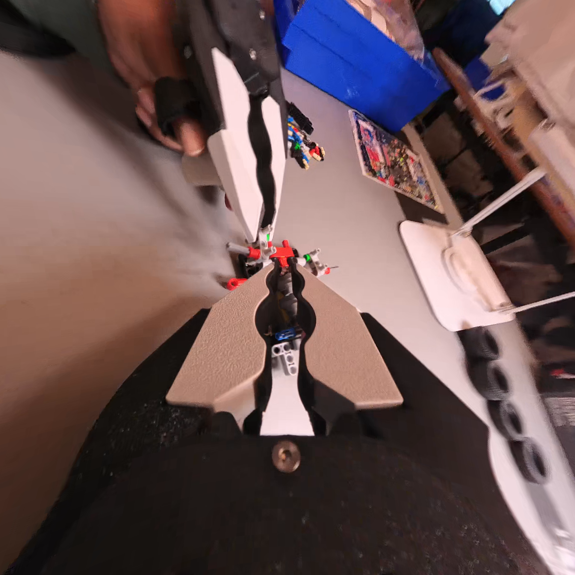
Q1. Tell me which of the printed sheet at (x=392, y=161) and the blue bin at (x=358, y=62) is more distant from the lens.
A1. The printed sheet is the farther one.

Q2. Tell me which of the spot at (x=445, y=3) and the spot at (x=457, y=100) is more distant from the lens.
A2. The spot at (x=445, y=3) is the farther one.

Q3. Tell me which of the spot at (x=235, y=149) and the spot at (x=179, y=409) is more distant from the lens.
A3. The spot at (x=235, y=149) is the farther one.

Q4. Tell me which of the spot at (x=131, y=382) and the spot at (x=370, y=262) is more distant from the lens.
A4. The spot at (x=370, y=262) is the farther one.

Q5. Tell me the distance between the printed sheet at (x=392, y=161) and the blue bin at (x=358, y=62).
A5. About 158 millimeters apart.

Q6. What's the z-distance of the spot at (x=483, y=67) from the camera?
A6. The spot at (x=483, y=67) sits about 1692 millimeters away.

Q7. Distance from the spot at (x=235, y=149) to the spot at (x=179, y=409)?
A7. It's about 134 millimeters.

